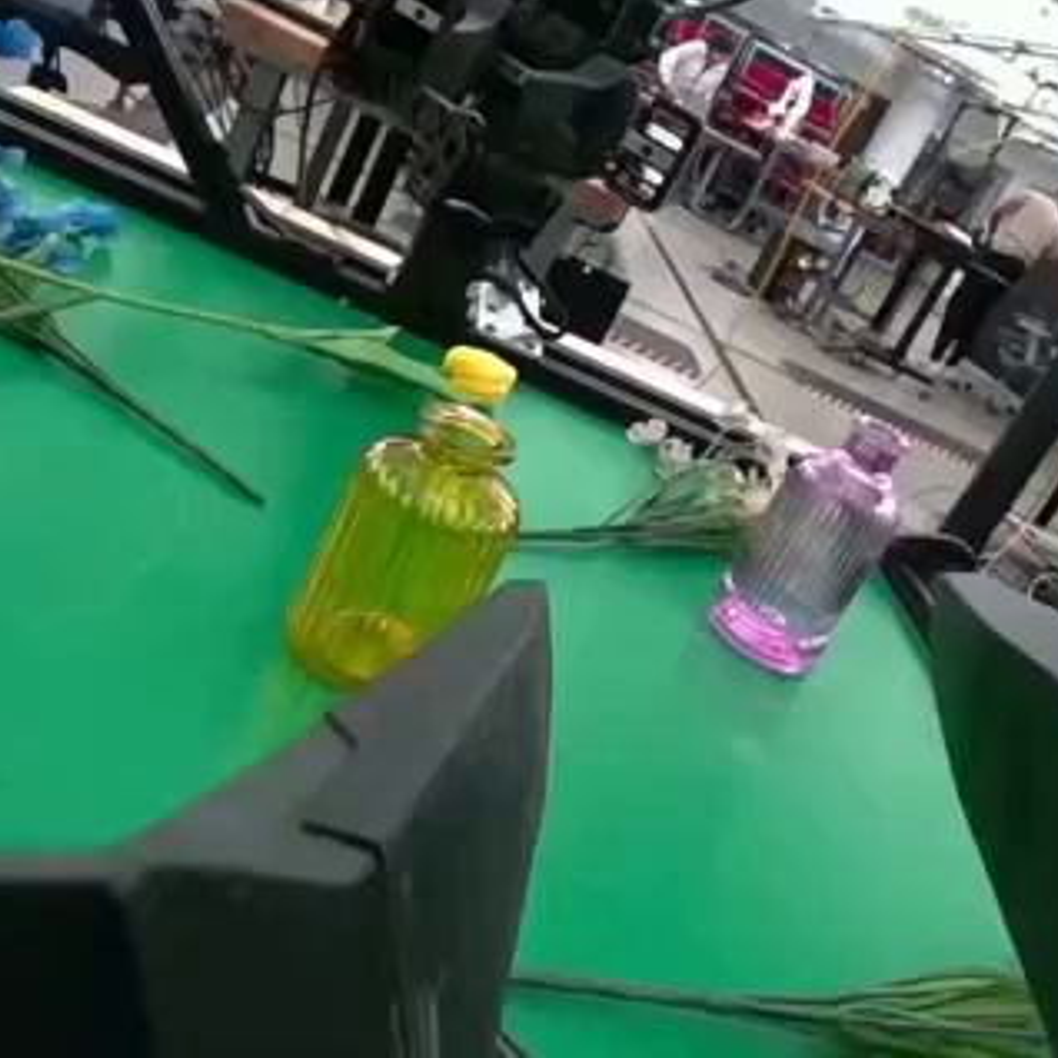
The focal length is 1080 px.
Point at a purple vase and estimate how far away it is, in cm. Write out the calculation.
Pixel: (820, 537)
Edges: (746, 656), (887, 427)
Apparent size = √((887 - 746)² + (656 - 427)²) = 269 px
Actual size ≈ 13.5 cm
Distance from the camera = focal length × actual size / apparent size = 1080 × 13.5 / 269 = 54.2 cm
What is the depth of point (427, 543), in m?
0.36
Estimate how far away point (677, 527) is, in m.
0.62
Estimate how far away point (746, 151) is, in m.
5.46
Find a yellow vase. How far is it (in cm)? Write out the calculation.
Pixel: (414, 543)
Edges: (343, 686), (503, 364)
Apparent size = √((503 - 343)² + (686 - 364)²) = 360 px
Actual size ≈ 12.9 cm
Distance from the camera = focal length × actual size / apparent size = 1080 × 12.9 / 360 = 38.7 cm
